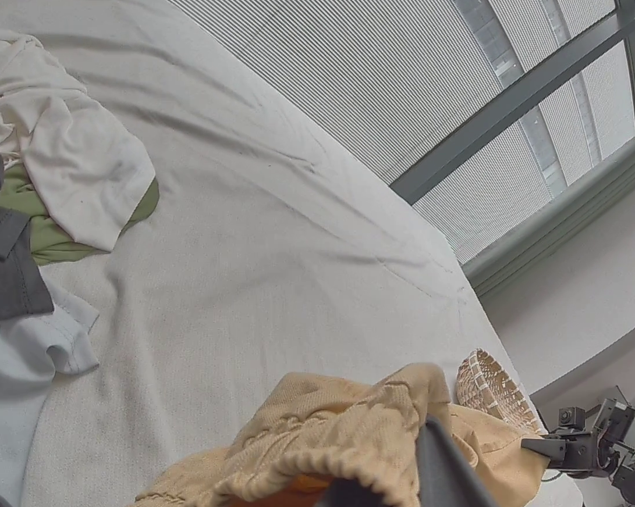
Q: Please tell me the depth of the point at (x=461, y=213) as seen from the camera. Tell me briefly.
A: 1544 mm.
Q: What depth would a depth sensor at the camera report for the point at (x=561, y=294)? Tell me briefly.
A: About 1549 mm.
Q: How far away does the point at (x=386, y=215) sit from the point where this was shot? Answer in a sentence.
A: I'd say 1001 mm.
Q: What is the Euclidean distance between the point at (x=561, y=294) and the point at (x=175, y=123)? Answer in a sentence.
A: I get 2171 mm.
